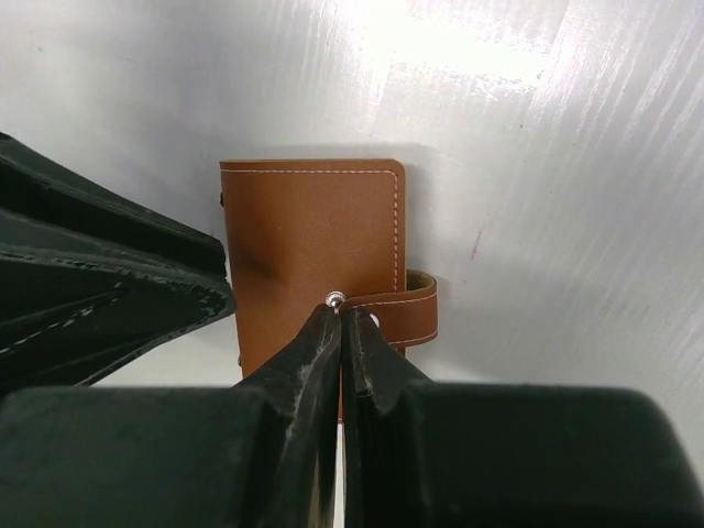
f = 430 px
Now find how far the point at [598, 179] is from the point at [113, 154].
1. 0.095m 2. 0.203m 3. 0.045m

2.

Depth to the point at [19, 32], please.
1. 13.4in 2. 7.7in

2.

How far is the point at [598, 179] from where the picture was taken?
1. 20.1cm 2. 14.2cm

2.

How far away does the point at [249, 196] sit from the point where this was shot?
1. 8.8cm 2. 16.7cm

2.

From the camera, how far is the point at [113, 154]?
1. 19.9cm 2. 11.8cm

1.

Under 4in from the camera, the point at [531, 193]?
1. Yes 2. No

2.

